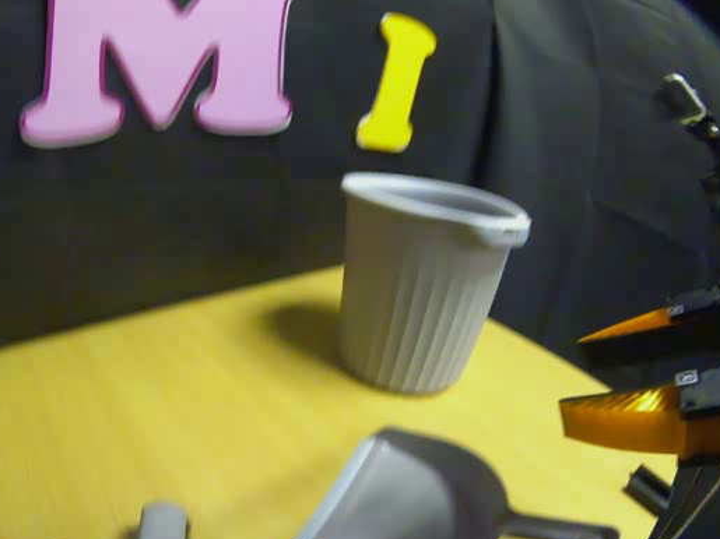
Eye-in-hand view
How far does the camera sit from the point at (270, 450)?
13.9 in.
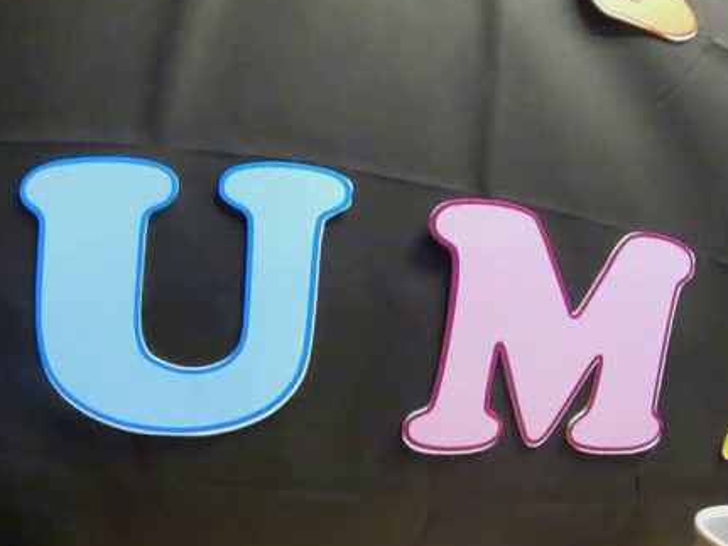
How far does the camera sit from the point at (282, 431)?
18.8 in.
